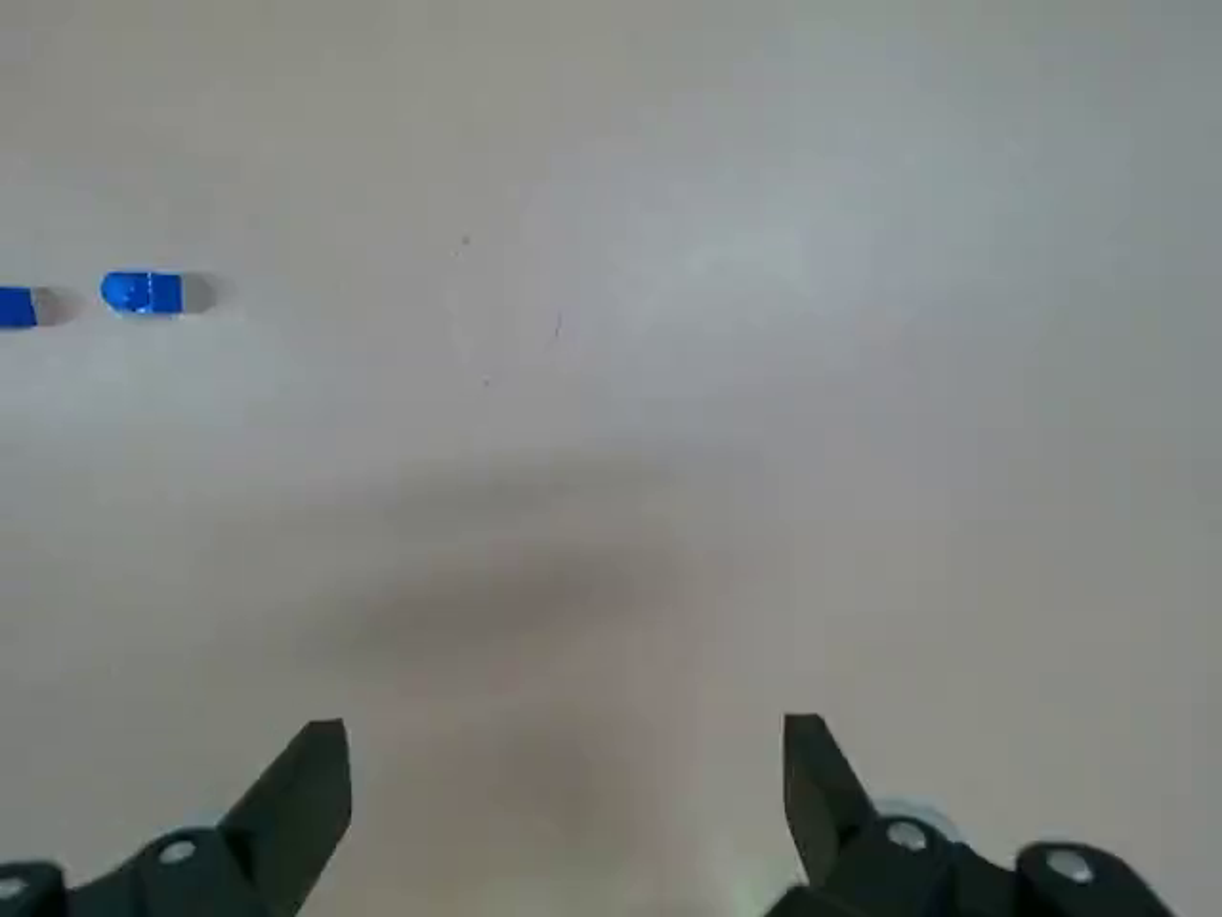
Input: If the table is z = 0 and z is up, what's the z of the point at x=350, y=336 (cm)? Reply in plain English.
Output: The point at x=350, y=336 is 0.0 centimetres above the table.
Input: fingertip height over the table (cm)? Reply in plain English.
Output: The fingertips are 45.4 centimetres off the table.
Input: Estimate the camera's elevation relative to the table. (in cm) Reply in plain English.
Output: The lens's height over the table is 59.9 centimetres.
